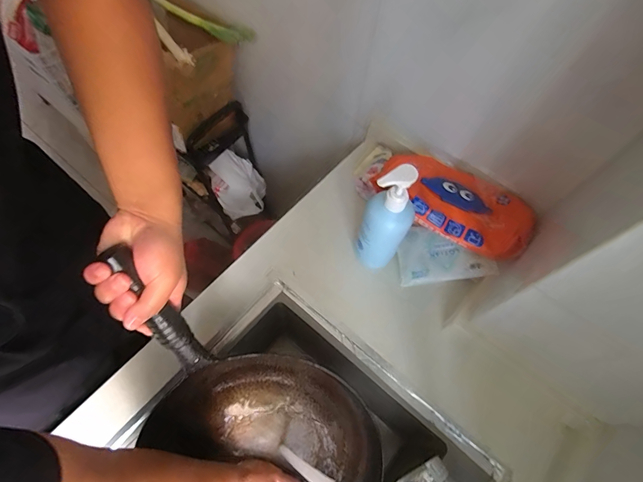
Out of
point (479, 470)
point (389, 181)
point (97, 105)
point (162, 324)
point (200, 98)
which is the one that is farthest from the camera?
point (200, 98)

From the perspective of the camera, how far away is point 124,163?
0.357 meters

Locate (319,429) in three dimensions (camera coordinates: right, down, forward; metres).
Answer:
(-0.004, 0.300, 0.538)

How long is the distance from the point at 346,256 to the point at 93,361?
429mm

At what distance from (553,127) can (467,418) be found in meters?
0.577

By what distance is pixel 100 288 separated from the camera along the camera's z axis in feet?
1.117

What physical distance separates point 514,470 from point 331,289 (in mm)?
374

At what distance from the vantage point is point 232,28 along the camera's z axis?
31.39 inches

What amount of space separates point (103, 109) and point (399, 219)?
1.245 feet

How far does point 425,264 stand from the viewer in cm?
60.0

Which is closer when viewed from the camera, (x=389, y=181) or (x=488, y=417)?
(x=389, y=181)

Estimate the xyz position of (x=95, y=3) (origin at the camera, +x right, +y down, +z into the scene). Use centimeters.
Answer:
(-20.0, -20.8, 31.7)

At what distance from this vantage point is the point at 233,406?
0.529 meters

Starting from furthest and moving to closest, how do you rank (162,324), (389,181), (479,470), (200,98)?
(200,98)
(479,470)
(389,181)
(162,324)

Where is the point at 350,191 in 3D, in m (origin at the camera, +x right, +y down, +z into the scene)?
(0.059, -0.099, 0.729)

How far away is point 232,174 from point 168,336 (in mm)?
713

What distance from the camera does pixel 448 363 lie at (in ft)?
1.794

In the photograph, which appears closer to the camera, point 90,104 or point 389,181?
point 90,104

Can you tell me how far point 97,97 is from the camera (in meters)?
0.336

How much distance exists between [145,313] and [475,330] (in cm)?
46.1

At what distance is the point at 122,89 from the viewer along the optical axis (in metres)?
0.338

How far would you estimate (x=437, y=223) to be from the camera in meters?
0.568

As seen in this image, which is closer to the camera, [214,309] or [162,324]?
[162,324]
